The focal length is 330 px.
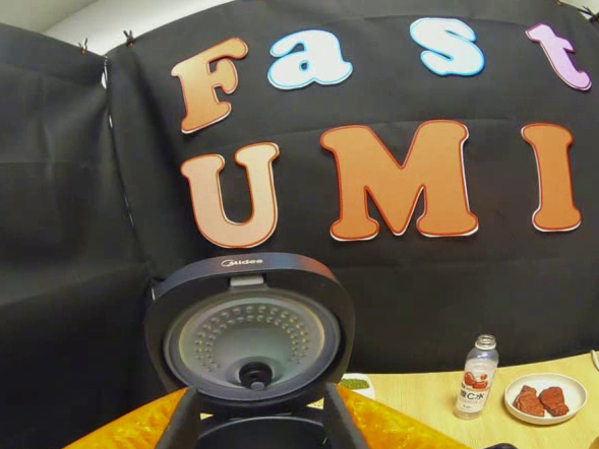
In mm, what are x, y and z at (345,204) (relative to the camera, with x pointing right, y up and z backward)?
(110, 54, -771)

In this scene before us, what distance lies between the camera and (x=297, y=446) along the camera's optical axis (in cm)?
34.2

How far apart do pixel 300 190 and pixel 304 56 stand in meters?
0.44

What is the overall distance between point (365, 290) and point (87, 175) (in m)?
0.91

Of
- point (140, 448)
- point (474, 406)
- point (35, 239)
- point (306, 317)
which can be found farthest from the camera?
point (35, 239)

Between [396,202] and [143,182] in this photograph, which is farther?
[143,182]

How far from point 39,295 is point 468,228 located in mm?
1043

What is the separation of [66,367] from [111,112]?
3.325 feet

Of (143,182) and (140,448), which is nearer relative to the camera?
(140,448)

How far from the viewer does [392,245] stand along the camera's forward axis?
744 millimetres

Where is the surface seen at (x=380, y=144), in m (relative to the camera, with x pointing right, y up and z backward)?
(0.195, 0.214, -0.734)

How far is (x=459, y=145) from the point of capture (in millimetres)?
674

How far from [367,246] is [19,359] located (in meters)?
0.90

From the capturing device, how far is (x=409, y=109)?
28.23 inches

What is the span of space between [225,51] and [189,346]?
3.185ft

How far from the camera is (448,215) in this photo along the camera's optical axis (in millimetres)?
692

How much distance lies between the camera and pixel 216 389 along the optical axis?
354 millimetres

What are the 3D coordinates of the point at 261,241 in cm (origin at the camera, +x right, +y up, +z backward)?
(-10.0, -5.1, -86.6)

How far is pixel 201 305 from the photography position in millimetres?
299

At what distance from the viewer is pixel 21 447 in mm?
384

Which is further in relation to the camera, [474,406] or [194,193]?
[194,193]

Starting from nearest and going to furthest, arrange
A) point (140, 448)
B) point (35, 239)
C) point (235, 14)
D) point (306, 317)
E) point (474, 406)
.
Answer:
point (140, 448) → point (306, 317) → point (474, 406) → point (35, 239) → point (235, 14)

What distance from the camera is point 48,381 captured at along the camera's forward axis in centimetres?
54.7
